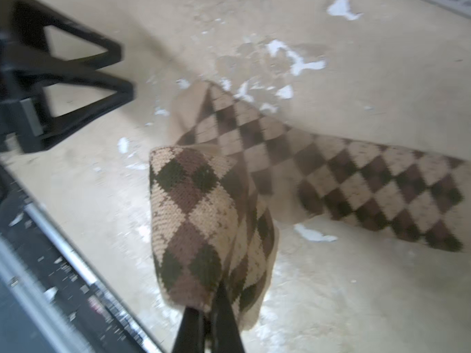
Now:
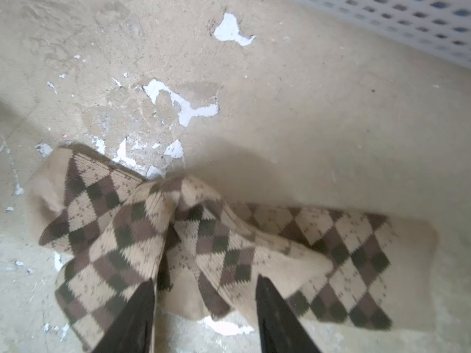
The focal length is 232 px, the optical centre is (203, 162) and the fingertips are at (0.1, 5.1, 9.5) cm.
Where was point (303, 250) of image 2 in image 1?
[387, 179]
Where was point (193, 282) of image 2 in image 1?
[291, 192]
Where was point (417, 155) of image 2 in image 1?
out of view
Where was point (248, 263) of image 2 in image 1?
[338, 183]
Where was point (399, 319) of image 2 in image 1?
[469, 245]
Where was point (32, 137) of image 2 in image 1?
[175, 73]
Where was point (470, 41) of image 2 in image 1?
out of view
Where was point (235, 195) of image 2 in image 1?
[332, 130]
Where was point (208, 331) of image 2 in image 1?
[296, 235]
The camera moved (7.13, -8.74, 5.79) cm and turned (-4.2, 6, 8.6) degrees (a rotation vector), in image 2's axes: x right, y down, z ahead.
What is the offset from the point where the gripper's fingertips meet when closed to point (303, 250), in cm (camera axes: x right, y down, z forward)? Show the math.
In image 1: (387, 179)
Lens distortion: small
Corrected for the turn = (387, 179) rotated by (4.2, -6, -8.6) degrees = (350, 137)
Parallax in y = 137 - 250 = -113 px
Pixels from centre = 137 - 162 = -25 px
Depth = (focal length * move down - pixels from centre * move ahead) / parallax = (232 * (-8.74) - (-25) * 5.79) / (-113) = (-2027.68 - (-144.75)) / (-113) = -1882.93 / (-113) = 16.7 cm
Right of the camera ~ 7.2 cm
Down from the camera ~ 5.9 cm
From the fingertips = (right, down, depth) - fingertips = (7.2, 5.9, 16.7) - (0.1, 5.1, 9.5) = (7.1, 0.8, 7.2) cm
If I closed now, would that point be between the fingertips? no
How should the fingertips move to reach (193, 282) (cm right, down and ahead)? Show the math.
In image 1: (291, 192)
Lens distortion: small
Corrected for the turn = (291, 192) rotated by (4.2, -6, -8.6) degrees = (266, 163)
Parallax in y = 163 - 282 = -119 px
Pixels from centre = 163 - 162 = 1 px
Depth = (focal length * move down - pixels from centre * move ahead) / parallax = (232 * (-8.74) - 1 * 5.79) / (-119) = (-2027.68 - 5.79) / (-119) = -2033.47 / (-119) = 17.1 cm
Right of the camera ~ -0.7 cm
Down from the camera ~ 8.3 cm
From the fingertips = (right, down, depth) - fingertips = (-0.7, 8.3, 17.1) - (0.1, 5.1, 9.5) = (-0.8, 3.2, 7.6) cm
If I closed now, would that point be between the fingertips? no
